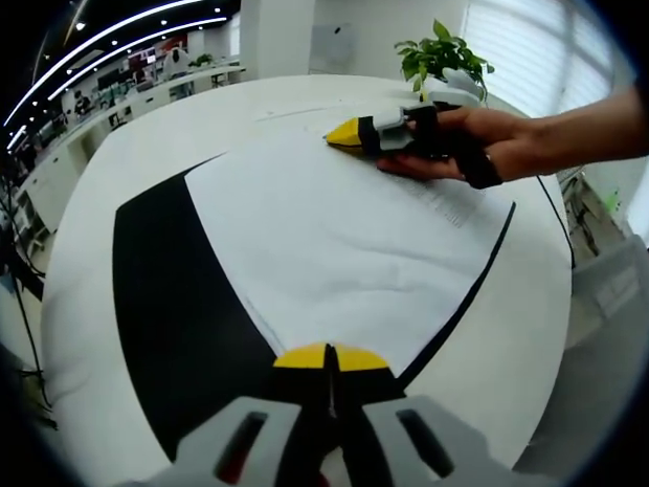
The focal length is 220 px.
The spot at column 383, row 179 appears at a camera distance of 23 centimetres.
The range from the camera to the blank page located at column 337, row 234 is 18 centimetres.
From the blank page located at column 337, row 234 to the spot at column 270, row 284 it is 7 centimetres.
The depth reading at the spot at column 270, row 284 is 15 centimetres.
